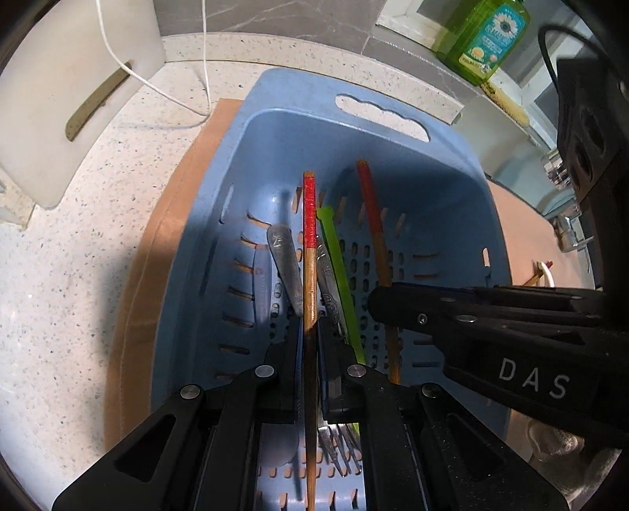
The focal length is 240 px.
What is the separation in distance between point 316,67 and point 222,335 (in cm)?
35.1

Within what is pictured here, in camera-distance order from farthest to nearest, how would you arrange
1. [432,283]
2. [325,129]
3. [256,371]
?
[432,283] > [325,129] > [256,371]

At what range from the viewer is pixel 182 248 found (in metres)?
0.081

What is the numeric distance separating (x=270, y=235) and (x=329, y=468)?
0.575ft

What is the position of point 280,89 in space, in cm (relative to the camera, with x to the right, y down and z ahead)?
(-1.9, -10.9, 12.6)

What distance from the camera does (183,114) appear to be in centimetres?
19.8

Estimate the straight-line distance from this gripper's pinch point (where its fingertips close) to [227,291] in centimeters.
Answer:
5.2

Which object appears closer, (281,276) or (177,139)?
(281,276)

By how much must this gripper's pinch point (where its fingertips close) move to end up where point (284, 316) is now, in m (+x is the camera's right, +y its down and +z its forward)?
(-0.017, 0.001, 0.024)

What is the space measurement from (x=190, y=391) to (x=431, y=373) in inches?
6.47

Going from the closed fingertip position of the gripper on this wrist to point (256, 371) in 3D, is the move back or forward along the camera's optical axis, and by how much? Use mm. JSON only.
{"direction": "back", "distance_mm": 53}

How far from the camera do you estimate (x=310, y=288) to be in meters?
0.120

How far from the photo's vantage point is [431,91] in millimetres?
269

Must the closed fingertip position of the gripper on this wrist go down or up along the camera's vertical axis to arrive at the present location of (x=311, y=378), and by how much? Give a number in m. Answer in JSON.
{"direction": "down", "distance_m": 0.021}

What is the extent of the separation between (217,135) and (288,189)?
0.093m

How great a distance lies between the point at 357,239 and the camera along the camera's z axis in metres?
0.186

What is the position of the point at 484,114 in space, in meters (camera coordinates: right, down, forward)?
(0.224, -0.188, 0.207)

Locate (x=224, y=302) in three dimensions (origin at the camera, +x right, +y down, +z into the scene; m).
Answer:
(-0.050, 0.025, 0.134)

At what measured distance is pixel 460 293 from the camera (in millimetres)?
94

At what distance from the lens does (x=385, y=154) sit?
140 millimetres

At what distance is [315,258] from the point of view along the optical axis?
0.408 feet

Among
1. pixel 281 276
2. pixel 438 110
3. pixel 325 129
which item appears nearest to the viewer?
pixel 325 129

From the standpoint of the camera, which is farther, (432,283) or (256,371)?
(432,283)

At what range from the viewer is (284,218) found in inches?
6.94

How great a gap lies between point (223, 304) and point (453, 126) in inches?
13.07

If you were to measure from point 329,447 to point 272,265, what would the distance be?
0.134 metres

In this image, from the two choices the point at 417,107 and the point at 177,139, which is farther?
the point at 417,107
